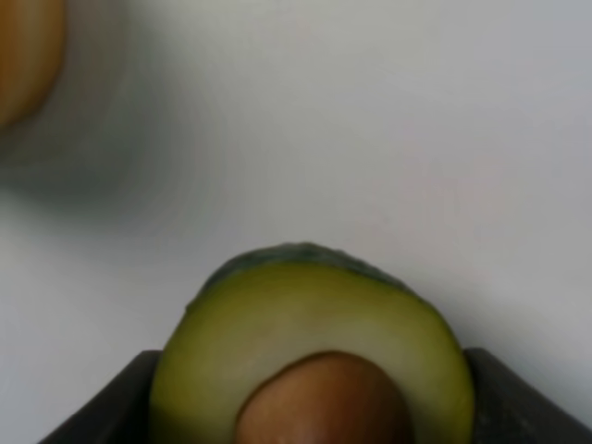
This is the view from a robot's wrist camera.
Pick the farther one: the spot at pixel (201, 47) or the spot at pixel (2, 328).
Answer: The spot at pixel (2, 328)
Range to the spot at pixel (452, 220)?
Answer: 14 centimeters
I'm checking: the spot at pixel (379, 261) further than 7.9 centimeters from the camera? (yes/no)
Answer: Yes
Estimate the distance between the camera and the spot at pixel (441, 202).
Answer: 14 centimeters
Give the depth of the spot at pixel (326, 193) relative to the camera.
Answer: 14 centimeters
